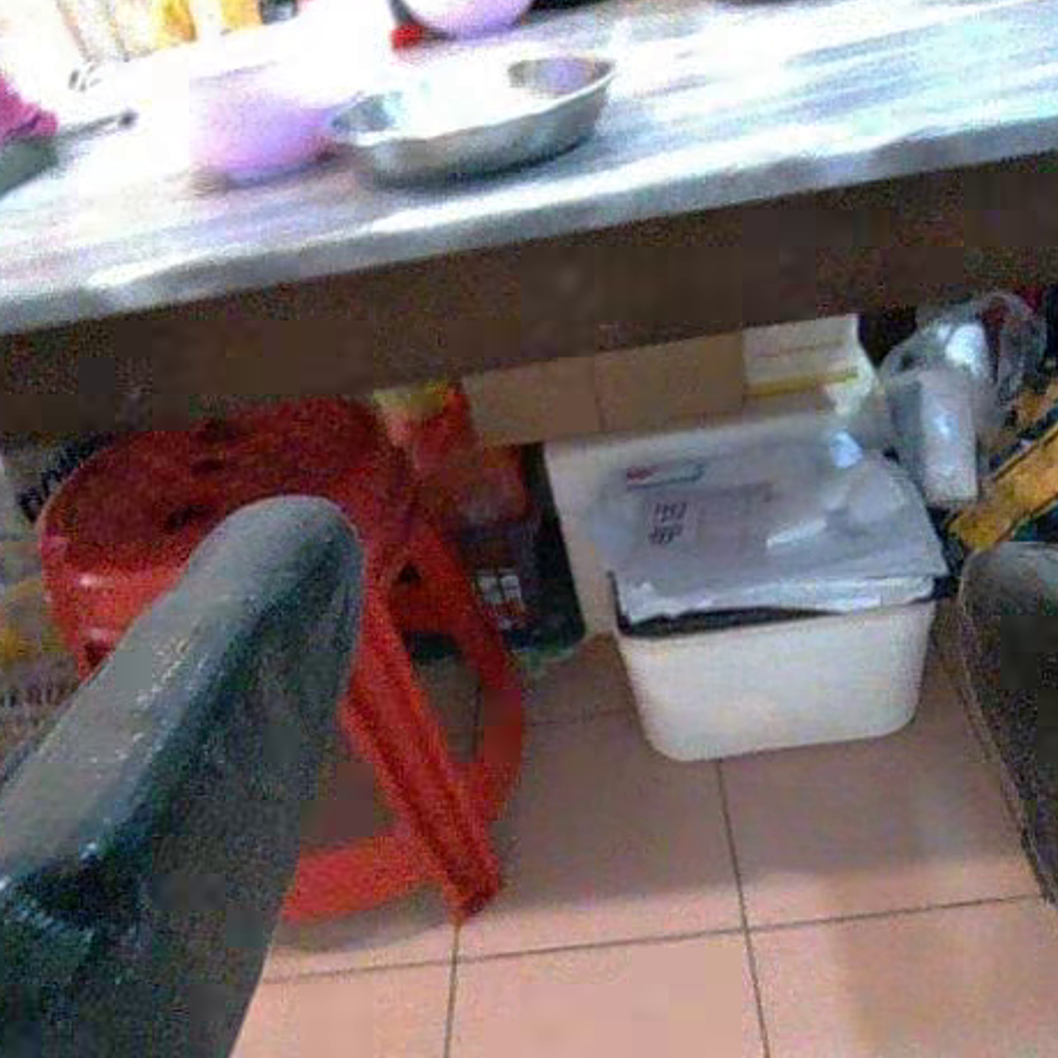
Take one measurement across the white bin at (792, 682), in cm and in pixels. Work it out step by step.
Actual size ≈ 29.8 cm
Endpoints: (636, 698), (923, 669)
Size in pixels = √((923 − 636)² + (698 − 669)²) = 288 px
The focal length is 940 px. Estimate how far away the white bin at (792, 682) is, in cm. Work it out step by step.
Distance from the camera = focal length × actual size ÷ size in pixels = 940 × 29.8 ÷ 288 = 97.3 cm
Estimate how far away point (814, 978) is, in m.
0.841
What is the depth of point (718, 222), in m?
0.443
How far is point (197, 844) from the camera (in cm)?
6.3
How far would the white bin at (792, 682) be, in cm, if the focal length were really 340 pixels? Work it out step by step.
Distance from the camera = focal length × actual size ÷ size in pixels = 340 × 29.8 ÷ 288 = 35.2 cm
